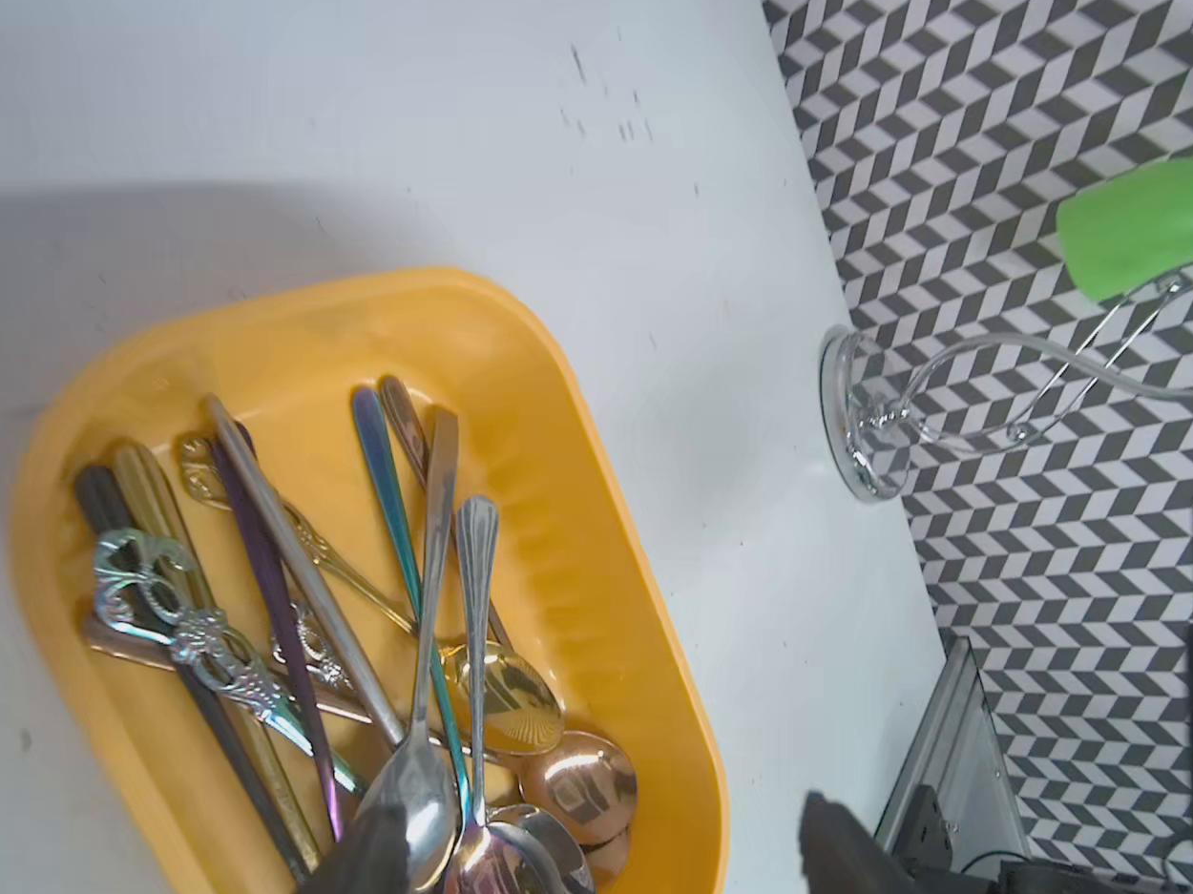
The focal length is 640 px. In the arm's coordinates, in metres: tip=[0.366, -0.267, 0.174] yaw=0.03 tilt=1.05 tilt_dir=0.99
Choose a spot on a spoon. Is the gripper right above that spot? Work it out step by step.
Spoon: at (434, 595)
Where the gripper would land: (234, 753)
Gap right in the image ≈ 0.065 m
Gap up in the image ≈ 0.049 m
Image right, in the arm's axes = (cos(yaw), sin(yaw)) = (cos(0.03), sin(0.03)) = (1.000, 0.030)
Image up, in the arm's axes = (-sin(yaw), cos(yaw)) = (-0.030, 1.000)
Move = gap right × image right + gap up × image up = 0.065 × (1.000, 0.030) + 0.049 × (-0.030, 1.000) = (0.064, 0.051) m
New position = tip + move = (0.366, -0.267) + (0.064, 0.051) = (0.430, -0.216) m
Distance to move = √(0.064² + 0.051²) = 0.082 m
Lined up (within 0.02 m)? 0.082 ≥ 0.02, so no
